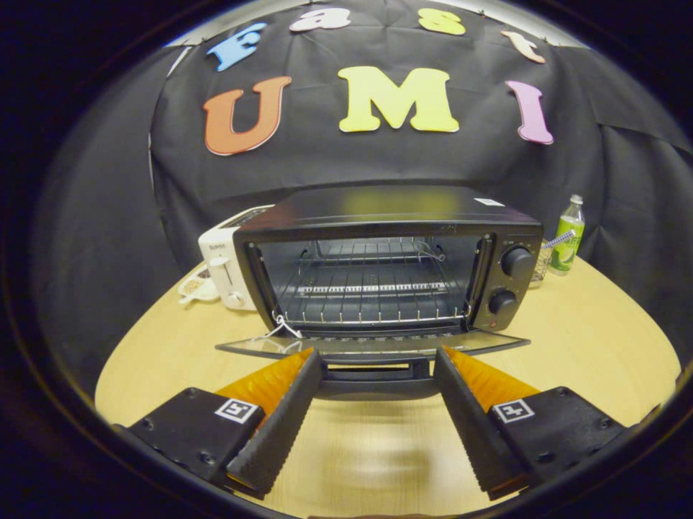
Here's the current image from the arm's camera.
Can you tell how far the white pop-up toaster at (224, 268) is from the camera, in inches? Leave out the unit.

13.0

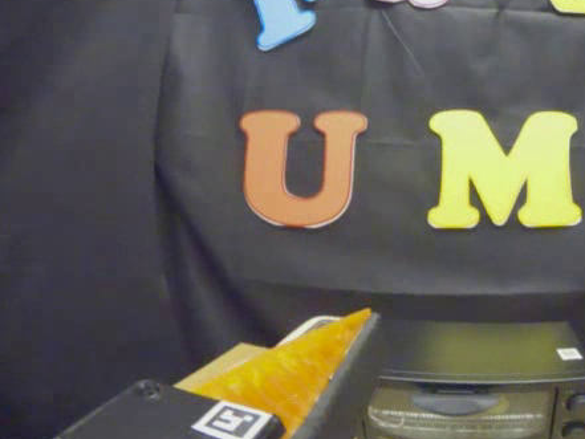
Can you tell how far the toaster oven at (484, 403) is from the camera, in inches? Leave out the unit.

16.4

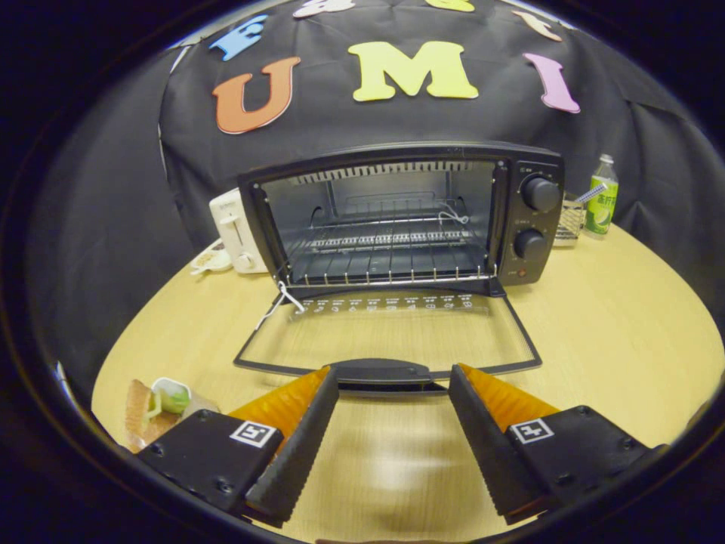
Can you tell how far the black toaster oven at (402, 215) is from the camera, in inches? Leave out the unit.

15.9

